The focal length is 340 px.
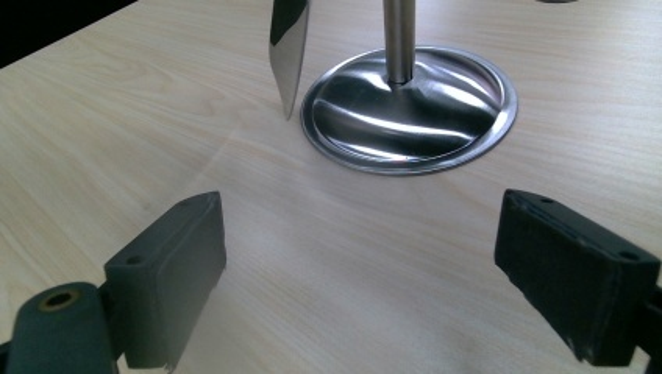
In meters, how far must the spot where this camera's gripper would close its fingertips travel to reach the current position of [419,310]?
0.07

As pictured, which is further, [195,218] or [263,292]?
[263,292]

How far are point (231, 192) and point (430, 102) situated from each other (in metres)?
0.14

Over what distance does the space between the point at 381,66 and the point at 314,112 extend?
0.210 feet

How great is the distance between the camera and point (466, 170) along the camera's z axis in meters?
0.19

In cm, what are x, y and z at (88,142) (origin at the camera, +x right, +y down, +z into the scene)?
(-20.5, -3.7, 28.4)

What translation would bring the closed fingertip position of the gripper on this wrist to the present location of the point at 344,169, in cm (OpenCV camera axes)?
(0.0, -1.7, 9.8)

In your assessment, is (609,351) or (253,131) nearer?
(609,351)

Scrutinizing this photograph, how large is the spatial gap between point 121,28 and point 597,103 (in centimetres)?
53.7

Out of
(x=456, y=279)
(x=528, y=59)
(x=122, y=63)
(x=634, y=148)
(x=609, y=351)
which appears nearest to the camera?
(x=609, y=351)

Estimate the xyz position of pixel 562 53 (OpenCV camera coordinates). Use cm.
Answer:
(17.0, -9.8, 24.7)

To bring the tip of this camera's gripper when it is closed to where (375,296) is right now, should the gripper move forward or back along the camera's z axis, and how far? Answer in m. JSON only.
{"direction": "forward", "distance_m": 0.042}

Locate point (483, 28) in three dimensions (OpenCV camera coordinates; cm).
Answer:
(13.0, -13.5, 28.8)

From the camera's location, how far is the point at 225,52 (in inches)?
13.72

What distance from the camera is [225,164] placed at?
0.764 feet

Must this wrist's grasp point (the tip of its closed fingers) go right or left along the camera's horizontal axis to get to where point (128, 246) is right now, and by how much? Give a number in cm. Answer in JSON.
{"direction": "left", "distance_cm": 5.0}

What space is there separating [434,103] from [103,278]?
224 millimetres

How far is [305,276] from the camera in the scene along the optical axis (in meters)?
0.17

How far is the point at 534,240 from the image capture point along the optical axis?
0.08m

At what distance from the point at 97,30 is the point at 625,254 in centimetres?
59.7

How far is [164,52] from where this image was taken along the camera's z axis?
1.242ft

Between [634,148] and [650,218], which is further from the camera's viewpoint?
[634,148]

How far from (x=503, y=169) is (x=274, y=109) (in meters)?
0.17

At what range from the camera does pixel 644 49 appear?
234 mm

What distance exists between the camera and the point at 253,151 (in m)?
0.24

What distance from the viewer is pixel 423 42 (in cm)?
28.8

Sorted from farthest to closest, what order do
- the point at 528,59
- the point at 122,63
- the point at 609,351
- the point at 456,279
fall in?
the point at 122,63, the point at 528,59, the point at 456,279, the point at 609,351
